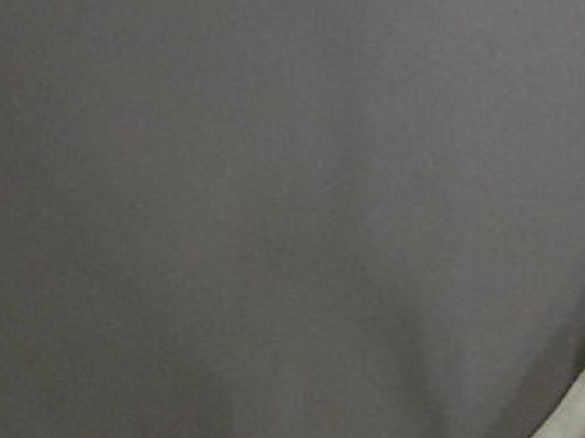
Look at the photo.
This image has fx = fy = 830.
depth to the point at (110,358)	17.7 centimeters
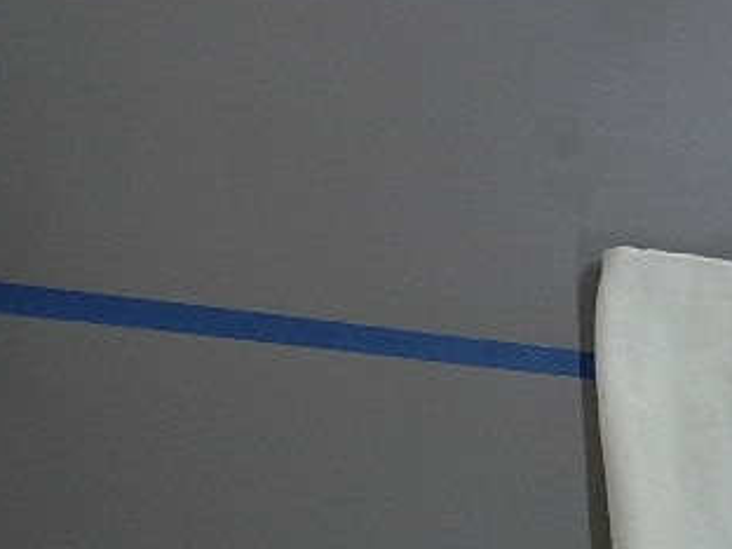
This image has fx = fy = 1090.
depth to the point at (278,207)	38.5 centimeters
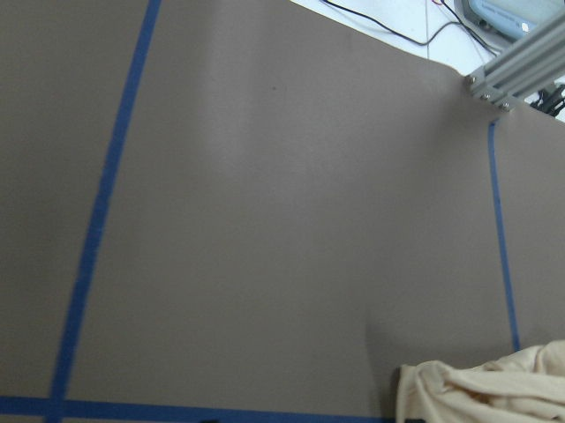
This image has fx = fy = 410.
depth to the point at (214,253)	31.6 centimeters
